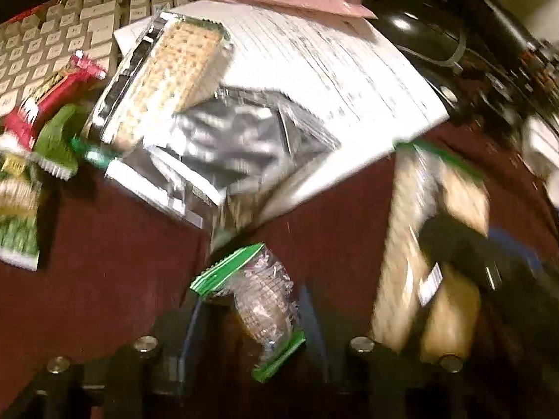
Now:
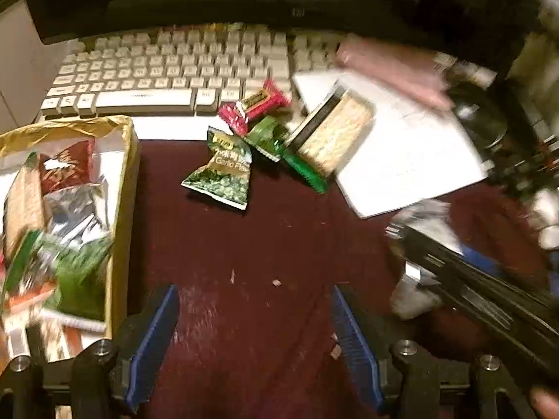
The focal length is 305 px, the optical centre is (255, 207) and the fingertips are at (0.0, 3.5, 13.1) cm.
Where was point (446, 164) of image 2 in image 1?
[386, 103]
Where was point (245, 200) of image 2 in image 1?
[36, 251]
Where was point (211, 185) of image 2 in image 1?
[0, 237]
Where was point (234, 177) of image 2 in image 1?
[20, 219]
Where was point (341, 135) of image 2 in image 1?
[170, 87]
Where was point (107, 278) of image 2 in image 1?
out of view
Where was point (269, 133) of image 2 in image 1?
[60, 131]
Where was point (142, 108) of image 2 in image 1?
out of view
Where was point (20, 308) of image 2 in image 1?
out of view
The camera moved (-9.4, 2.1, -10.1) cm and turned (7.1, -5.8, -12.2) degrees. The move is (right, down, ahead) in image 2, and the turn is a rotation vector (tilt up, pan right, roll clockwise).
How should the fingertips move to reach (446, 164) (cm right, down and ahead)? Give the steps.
Match in image 1: (386, 103)
Lens distortion: too large to triangulate
Depth by eye ~ 27.5 cm
Right of the camera ~ 20.3 cm
Down from the camera ~ -4.6 cm
Offset = (right, down, depth) - fingertips = (20.3, -4.6, 27.5) - (0.0, 3.5, 13.1) = (20.3, -8.1, 14.4) cm
If I closed now, would that point be between the fingertips? no
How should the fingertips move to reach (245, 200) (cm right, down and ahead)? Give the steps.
Match in image 1: (36, 251)
Lens distortion: too large to triangulate
Depth by eye ~ 23.4 cm
Right of the camera = (x - centre x) * depth / focal length = (245 - 255) * 23.4 / 305 = -0.8 cm
Down from the camera = (y - centre y) * depth / focal length = (200 - 207) * 23.4 / 305 = -0.5 cm
Offset = (right, down, depth) - fingertips = (-0.8, -0.5, 23.4) - (0.0, 3.5, 13.1) = (-0.8, -4.0, 10.3) cm
If I closed now, would that point be between the fingertips? no
